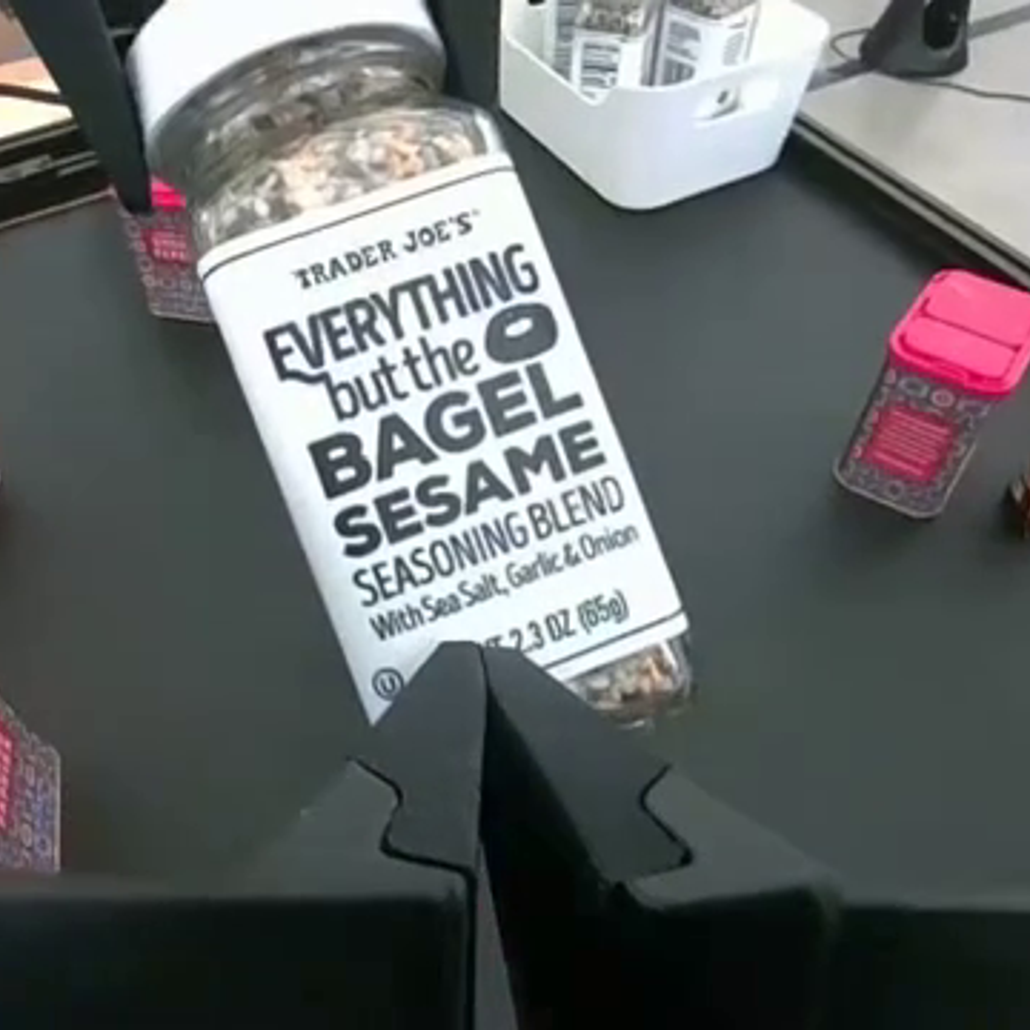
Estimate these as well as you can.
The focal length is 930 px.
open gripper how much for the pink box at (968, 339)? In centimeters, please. 4.2 cm.
